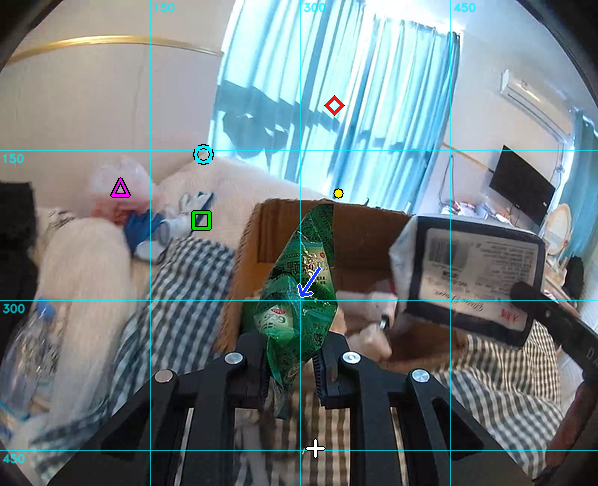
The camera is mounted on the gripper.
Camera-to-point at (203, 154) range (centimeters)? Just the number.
76.3
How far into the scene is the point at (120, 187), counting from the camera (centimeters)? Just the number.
39.7
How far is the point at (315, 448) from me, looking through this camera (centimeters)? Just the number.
20.4
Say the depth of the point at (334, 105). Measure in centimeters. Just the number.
137.5
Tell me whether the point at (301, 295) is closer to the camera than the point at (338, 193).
Yes.
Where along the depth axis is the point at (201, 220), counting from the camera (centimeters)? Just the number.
47.9
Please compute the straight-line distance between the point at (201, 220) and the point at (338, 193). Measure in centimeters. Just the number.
168.3
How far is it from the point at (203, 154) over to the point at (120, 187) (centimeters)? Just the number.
43.2
